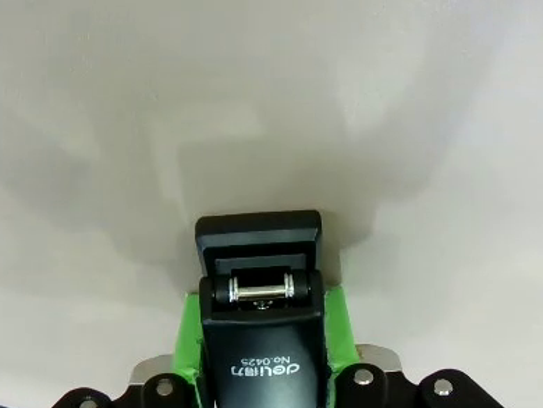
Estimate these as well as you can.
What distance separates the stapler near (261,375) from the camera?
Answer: Approximately 4.9 inches.
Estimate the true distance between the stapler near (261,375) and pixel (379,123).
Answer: Approximately 2.7 inches.
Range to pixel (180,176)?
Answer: Approximately 4.9 inches.
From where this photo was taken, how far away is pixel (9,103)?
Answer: Approximately 4.1 inches.
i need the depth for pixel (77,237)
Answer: Approximately 5.4 inches.
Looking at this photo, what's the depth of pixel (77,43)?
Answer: Approximately 3.8 inches.
